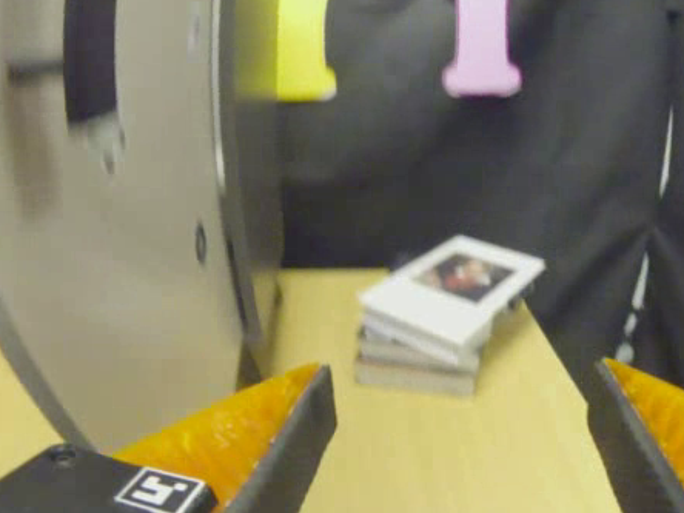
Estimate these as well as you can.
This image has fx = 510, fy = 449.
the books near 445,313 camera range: 55.9cm
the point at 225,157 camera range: 43.5cm
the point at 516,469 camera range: 45.1cm
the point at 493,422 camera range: 51.7cm
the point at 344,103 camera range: 81.5cm
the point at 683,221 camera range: 76.4cm
